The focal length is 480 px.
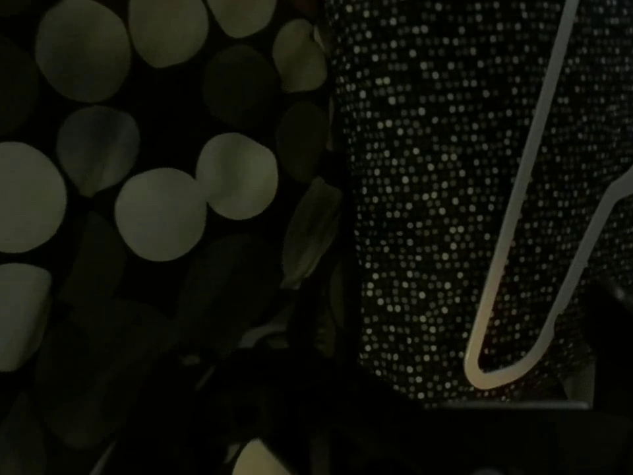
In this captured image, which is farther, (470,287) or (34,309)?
(470,287)

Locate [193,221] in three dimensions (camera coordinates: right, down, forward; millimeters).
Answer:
(-76, -10, 312)

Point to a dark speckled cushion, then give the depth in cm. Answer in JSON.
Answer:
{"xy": [424, 197], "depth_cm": 30.6}

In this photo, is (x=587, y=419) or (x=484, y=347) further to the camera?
(x=484, y=347)

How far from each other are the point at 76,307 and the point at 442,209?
22.5cm

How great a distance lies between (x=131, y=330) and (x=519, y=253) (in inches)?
9.98

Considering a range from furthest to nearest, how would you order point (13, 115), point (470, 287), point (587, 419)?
point (470, 287) → point (13, 115) → point (587, 419)

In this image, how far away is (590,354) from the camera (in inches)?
15.38

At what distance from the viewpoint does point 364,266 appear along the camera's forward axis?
0.337 m

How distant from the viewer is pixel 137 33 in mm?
301

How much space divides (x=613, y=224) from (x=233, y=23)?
1.015ft

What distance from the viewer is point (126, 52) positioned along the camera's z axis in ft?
0.982

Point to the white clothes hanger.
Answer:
(508, 225)

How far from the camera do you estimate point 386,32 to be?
11.84 inches

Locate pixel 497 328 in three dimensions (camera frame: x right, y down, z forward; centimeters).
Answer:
(12.8, 6.4, 33.0)

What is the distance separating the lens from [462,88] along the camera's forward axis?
298mm

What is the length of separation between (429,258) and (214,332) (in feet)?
0.485

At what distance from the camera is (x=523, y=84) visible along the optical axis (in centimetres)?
30.3

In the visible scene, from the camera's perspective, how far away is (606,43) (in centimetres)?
32.9
